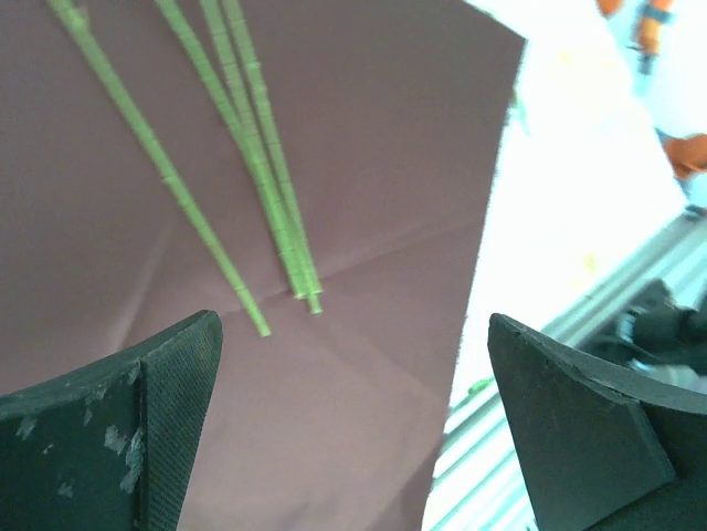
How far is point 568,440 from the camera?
3.62 inches

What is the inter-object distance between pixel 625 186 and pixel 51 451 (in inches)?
25.58

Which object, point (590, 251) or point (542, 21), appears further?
point (542, 21)

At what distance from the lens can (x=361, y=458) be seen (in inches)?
13.15

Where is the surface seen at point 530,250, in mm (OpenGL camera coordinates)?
(193, 17, -458)

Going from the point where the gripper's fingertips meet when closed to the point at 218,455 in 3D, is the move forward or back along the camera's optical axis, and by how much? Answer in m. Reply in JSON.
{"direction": "forward", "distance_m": 0.141}

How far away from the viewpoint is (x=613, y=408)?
0.076 meters

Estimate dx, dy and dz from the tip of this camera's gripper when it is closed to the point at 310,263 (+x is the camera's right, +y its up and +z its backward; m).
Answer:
(-0.032, 0.021, -0.195)

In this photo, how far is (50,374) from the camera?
258mm

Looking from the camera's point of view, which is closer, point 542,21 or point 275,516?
point 275,516

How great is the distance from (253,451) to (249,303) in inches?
4.08

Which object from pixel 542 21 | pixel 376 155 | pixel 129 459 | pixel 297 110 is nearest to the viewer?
pixel 129 459

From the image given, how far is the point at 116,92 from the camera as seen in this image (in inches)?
11.94

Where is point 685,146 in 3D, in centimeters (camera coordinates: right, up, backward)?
(50.8, 18.1, -64.6)

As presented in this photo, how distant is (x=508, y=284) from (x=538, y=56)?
29.9 centimetres

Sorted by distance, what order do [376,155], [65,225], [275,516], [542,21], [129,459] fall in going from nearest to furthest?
[129,459] < [65,225] < [275,516] < [376,155] < [542,21]

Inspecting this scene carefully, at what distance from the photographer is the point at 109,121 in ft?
0.979

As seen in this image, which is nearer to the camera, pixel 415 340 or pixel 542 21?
pixel 415 340

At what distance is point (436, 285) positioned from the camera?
39.5cm

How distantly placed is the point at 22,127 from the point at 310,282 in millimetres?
217

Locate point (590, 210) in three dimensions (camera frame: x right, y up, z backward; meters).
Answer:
(0.289, 0.067, -0.515)

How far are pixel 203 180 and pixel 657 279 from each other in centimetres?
55.3

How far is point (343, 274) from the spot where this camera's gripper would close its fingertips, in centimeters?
20.7

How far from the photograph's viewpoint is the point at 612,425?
76 mm

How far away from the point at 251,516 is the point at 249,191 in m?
0.231

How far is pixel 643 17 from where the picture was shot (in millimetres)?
624

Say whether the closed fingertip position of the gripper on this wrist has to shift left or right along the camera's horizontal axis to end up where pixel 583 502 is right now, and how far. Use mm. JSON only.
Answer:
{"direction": "right", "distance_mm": 46}
